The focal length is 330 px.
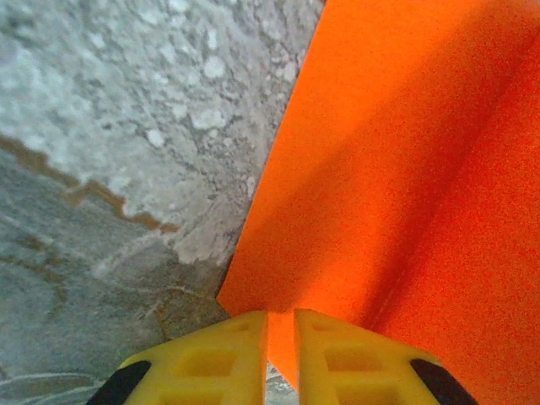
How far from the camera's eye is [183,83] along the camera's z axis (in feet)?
0.156

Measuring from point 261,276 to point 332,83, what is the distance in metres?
0.044

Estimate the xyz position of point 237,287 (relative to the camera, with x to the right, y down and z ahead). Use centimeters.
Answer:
(-0.8, 1.9, 7.6)

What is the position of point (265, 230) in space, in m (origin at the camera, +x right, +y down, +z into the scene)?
(-0.002, 0.006, 0.071)

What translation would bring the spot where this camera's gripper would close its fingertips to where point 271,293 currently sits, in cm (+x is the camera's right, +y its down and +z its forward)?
(-0.2, -1.3, -1.2)

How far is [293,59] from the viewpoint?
57 mm

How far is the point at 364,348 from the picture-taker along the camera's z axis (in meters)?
0.069

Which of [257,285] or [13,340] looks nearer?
[13,340]

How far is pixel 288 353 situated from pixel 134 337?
0.154 feet

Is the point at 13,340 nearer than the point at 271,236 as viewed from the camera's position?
Yes

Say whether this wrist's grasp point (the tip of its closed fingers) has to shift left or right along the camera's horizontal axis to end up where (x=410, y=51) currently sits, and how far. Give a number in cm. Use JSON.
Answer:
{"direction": "right", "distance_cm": 2.6}

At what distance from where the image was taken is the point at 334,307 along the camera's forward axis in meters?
0.093

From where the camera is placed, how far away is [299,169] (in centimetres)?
6.7

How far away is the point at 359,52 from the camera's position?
61 mm

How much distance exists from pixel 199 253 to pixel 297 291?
30mm

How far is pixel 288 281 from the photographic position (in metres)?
0.081

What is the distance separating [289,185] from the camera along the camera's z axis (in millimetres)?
68

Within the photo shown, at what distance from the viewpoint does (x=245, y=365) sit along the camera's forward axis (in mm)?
61

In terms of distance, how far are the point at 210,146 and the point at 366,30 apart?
0.036 m

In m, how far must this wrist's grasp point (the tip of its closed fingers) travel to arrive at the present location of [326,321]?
0.019

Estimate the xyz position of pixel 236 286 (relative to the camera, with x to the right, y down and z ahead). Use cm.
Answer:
(-0.9, 1.9, 7.6)

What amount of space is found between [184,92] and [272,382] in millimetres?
109
